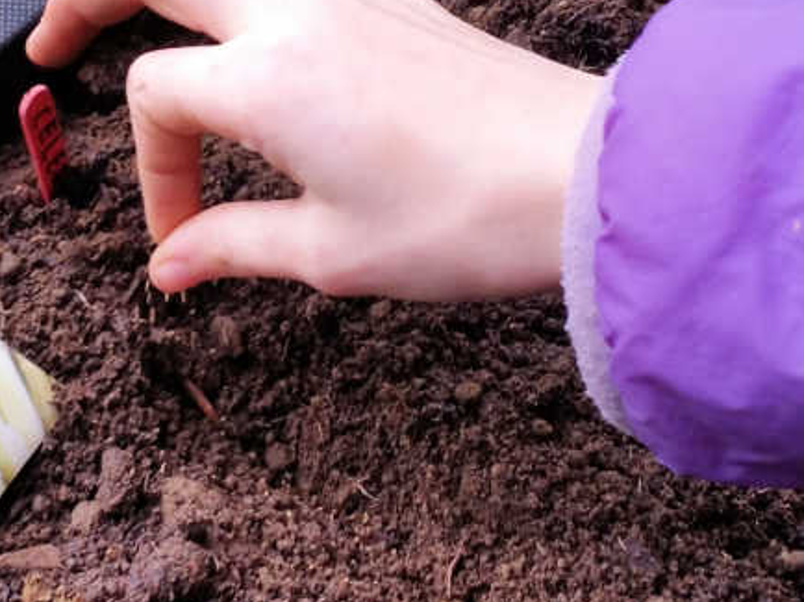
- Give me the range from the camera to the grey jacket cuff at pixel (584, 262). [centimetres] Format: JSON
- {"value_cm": 46.7}
